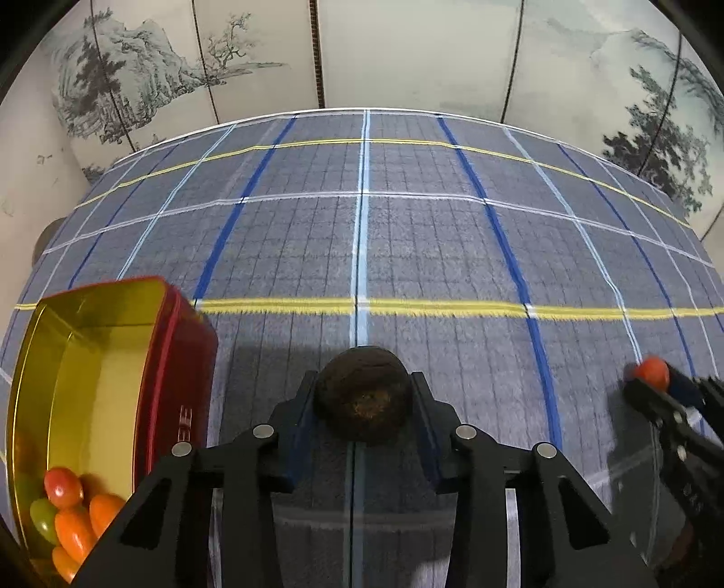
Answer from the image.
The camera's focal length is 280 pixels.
From the lens, point x=580, y=378 is about 12.3 centimetres away.
Point x=535, y=201 lies at roughly 21.3 centimetres from the camera.
The estimated depth of point x=363, y=420 from the camera is 9.6 centimetres.
